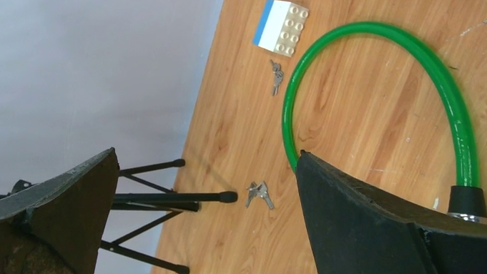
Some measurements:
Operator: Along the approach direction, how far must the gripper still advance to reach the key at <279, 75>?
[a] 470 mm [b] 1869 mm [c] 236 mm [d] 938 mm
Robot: c
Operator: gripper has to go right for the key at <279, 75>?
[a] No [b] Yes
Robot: b
